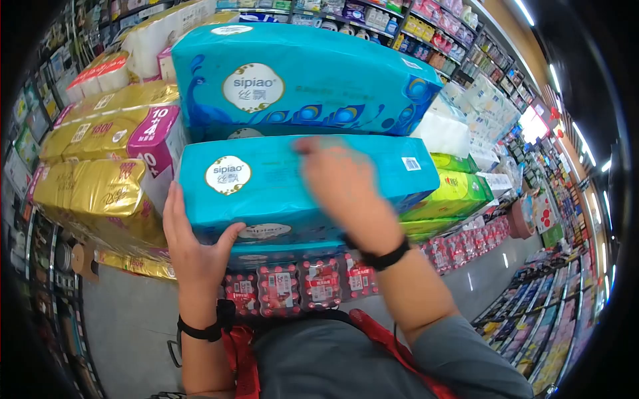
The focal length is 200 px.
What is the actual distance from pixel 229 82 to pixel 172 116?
12.3cm

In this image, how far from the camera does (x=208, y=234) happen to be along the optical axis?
299 millimetres

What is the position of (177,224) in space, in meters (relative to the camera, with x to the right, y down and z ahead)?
(-0.188, 0.046, 0.235)

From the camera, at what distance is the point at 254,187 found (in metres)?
0.299

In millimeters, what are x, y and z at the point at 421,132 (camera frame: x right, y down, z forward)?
(332, -184, 553)

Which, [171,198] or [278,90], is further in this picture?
[278,90]

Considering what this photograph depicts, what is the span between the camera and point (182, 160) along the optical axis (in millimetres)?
289

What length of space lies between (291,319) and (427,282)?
2.291 feet

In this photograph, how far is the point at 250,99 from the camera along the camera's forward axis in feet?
1.002

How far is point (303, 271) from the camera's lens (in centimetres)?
87.3

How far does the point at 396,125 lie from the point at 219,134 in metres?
0.400

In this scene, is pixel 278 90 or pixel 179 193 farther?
pixel 278 90

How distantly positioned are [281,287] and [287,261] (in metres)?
0.123

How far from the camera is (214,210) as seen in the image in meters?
0.269

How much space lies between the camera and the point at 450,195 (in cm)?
58.9

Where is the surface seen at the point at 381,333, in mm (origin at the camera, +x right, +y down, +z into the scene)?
(162, 340, 384)

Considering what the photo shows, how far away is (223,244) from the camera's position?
0.911 ft

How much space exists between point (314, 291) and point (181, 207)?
719 millimetres

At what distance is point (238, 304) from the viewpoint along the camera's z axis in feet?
2.870

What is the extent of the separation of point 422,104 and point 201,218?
469mm
